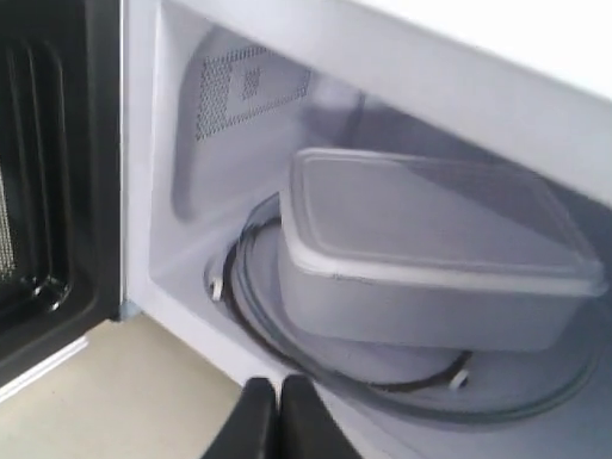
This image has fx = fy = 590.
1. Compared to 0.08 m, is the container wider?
Yes
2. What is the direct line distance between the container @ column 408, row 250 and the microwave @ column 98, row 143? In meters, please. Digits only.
0.177
